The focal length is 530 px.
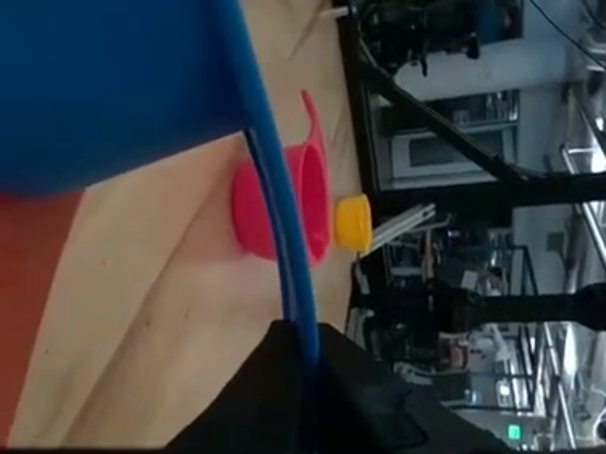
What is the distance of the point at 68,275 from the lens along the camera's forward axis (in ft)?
0.57

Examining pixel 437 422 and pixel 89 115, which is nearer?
pixel 437 422

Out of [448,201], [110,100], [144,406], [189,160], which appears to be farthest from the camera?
[448,201]

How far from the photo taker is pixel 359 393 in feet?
0.23

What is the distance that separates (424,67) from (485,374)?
2.21m

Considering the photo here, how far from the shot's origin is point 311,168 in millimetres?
348

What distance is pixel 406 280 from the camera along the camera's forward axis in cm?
103.2

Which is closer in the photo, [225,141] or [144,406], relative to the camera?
[144,406]

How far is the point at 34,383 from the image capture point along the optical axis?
15.6 cm

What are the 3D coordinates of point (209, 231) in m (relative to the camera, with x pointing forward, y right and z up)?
(0.287, -0.052, -0.003)

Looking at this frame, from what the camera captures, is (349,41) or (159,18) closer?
(159,18)

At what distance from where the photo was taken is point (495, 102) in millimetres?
4063

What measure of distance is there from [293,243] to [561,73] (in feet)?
14.47

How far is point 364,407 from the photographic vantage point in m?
0.07

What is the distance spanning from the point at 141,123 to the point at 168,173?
0.529 feet

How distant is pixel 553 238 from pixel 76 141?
13.953ft

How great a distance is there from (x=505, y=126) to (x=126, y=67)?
4.37m

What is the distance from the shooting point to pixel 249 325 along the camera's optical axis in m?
0.34

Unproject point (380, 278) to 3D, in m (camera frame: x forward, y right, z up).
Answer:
(0.955, 0.138, -0.094)

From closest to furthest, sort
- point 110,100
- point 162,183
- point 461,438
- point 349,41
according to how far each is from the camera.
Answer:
point 461,438 → point 110,100 → point 162,183 → point 349,41

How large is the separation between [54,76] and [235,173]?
0.25 metres

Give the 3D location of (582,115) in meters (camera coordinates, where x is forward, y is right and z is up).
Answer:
(3.993, 2.016, 0.803)

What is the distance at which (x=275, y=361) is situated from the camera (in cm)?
8.0
